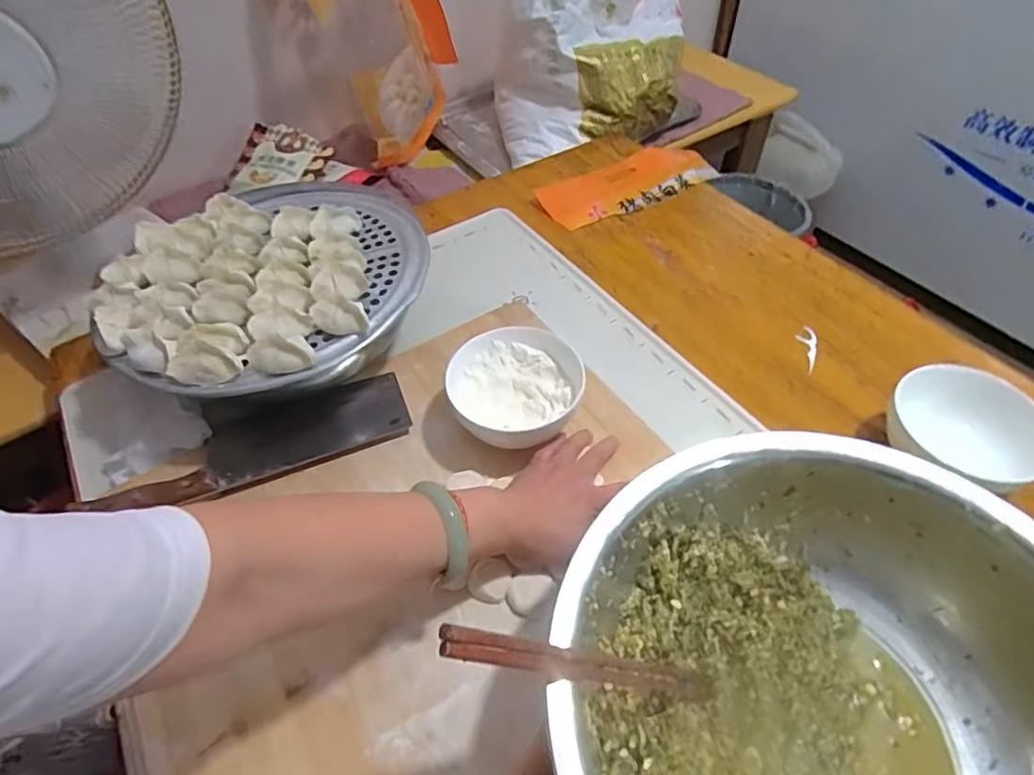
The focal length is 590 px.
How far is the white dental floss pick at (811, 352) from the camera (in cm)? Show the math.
Endpoints: (797, 333), (811, 374)
True span ~ 4.8 cm
Span in pixels = sqrt((811 - 797)**2 + (374 - 333)**2) = 43 px
Depth = focal length * true span / span in pixels = 590 * 4.8 / 43 = 65.9 cm
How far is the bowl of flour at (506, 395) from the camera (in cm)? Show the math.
Endpoints: (444, 387), (585, 387)
True span ~ 13.6 cm
Span in pixels = 585 - 444 = 141 px
Depth = focal length * true span / span in pixels = 590 * 13.6 / 141 = 56.9 cm
